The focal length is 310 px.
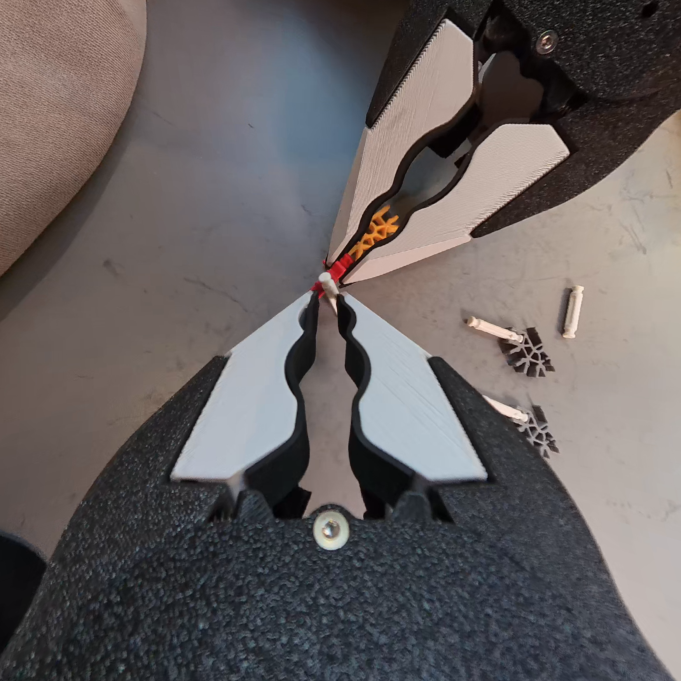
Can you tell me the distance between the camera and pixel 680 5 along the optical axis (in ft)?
0.29

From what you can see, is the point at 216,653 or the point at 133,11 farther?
the point at 133,11

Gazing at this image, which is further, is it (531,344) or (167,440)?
(531,344)

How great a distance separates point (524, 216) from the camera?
0.12m

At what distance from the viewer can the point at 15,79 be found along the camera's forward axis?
0.12m

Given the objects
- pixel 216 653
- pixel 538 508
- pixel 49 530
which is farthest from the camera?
pixel 49 530

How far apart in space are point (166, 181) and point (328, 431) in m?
0.16

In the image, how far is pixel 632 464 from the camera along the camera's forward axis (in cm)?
20.2

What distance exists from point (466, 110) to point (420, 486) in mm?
127

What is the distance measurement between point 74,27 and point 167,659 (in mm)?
214

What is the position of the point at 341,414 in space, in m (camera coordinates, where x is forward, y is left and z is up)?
(0.169, 0.000, -0.039)

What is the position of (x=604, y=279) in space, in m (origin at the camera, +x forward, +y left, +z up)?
(0.209, -0.172, 0.041)

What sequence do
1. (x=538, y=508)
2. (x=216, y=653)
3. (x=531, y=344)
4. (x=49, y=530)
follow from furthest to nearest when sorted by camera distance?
1. (x=531, y=344)
2. (x=49, y=530)
3. (x=538, y=508)
4. (x=216, y=653)

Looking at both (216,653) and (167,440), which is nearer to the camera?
(216,653)

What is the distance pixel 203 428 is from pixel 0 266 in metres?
0.14

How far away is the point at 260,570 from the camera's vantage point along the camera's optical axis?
0.05 meters

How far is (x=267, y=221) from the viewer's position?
0.551ft

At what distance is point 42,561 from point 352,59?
0.30 meters

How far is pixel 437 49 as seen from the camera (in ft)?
0.36

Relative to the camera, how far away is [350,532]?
53 millimetres

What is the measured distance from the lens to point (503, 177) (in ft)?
0.39

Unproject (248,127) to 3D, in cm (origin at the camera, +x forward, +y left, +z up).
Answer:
(16.9, 5.2, 11.9)

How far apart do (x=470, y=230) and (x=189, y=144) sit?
5.95 inches
